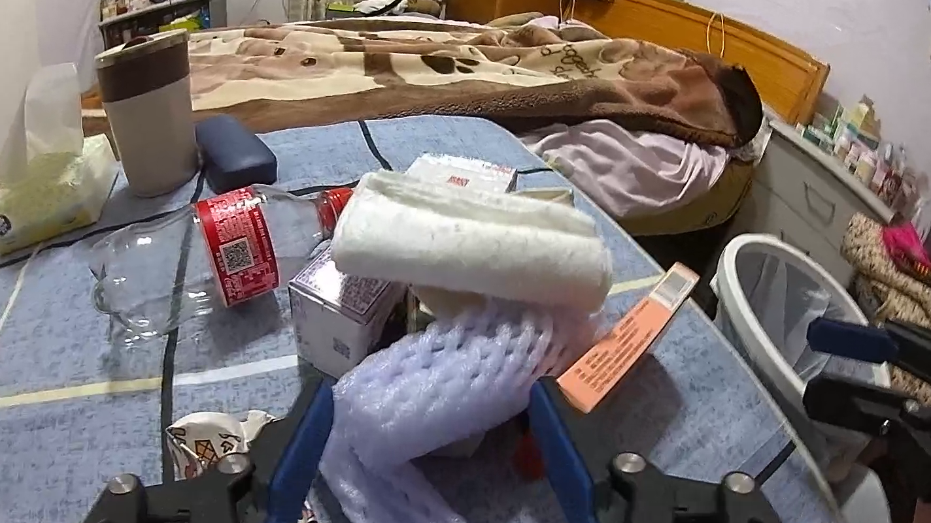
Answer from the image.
Is it the brown-lidded cup or the crumpled wrapper that's closer to the camera? -> The crumpled wrapper.
Say the depth of the purple-white carton. Round it. -> 15 cm.
What does the white rolled foam sheet measure lengthwise? Round it. -> 10 cm.
Is the navy case or is the white rolled foam sheet the farther one from the camera? -> The navy case.
